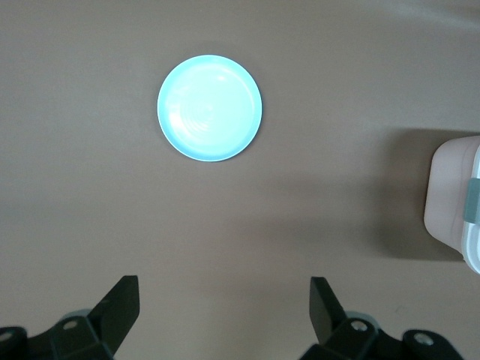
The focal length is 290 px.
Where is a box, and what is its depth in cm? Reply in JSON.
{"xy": [451, 199], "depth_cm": 47.8}
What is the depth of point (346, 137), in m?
0.547
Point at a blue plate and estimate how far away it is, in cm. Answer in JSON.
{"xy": [210, 108], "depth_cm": 52.9}
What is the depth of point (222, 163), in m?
0.545
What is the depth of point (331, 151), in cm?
54.9
